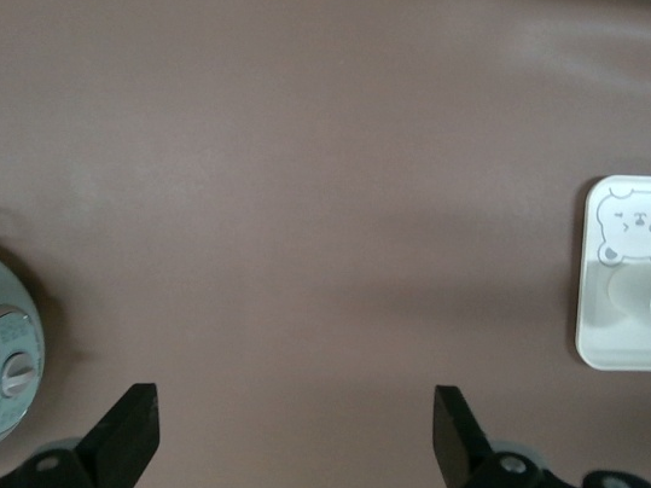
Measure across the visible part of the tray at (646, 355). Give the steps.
Real size ≈ 22.4 cm
Edges: (641, 176), (641, 370)
Size in the image = 370 - 176 = 194 px
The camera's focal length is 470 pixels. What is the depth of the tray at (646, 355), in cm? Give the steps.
Distance from the camera = focal length × real size / size in the image = 470 × 22.4 / 194 = 54.3 cm
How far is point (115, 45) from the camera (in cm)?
50.3
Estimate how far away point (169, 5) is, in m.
0.50
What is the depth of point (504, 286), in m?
0.53
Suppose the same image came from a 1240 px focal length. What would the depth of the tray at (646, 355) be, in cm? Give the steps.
Distance from the camera = focal length × real size / size in the image = 1240 × 22.4 / 194 = 143.2 cm
